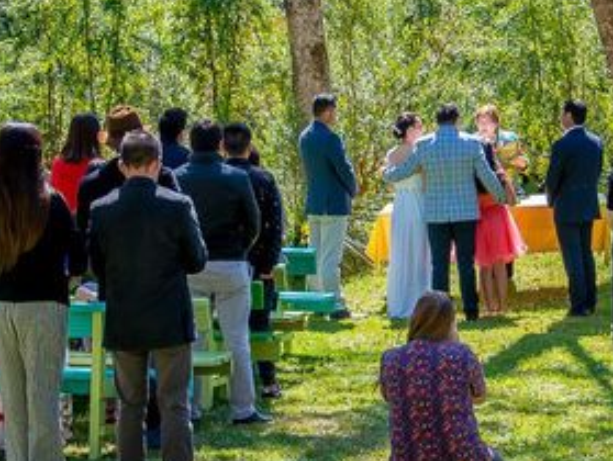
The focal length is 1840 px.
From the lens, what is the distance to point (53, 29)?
25672 millimetres

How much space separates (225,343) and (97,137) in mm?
1451

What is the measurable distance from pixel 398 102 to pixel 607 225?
5.47m

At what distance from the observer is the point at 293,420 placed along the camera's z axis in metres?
11.4

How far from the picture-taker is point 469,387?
8322 millimetres

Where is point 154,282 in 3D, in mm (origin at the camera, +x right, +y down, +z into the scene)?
(-705, 240, 8681)

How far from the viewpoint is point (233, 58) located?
2265cm

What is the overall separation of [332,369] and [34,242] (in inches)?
194

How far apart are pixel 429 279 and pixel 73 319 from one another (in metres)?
5.99

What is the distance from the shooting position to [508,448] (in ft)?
34.0

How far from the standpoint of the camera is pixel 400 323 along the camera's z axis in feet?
51.0

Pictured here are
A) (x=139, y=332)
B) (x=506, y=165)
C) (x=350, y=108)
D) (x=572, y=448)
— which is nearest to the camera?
(x=139, y=332)

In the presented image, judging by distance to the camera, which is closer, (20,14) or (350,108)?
(350,108)

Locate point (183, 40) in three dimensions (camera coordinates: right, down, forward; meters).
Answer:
(-1.51, -2.34, 22.70)

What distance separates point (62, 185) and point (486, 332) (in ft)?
15.3

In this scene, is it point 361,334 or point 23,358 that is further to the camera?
point 361,334

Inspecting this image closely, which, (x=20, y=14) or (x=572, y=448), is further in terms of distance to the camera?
(x=20, y=14)

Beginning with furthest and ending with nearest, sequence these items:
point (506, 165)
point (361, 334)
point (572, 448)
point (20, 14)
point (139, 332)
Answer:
point (20, 14) → point (506, 165) → point (361, 334) → point (572, 448) → point (139, 332)

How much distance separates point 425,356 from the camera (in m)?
8.29

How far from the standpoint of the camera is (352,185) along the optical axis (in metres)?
15.4

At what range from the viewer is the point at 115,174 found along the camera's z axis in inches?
409

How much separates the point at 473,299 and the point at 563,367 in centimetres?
247

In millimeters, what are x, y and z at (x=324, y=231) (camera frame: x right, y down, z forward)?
(150, 9, 15584)
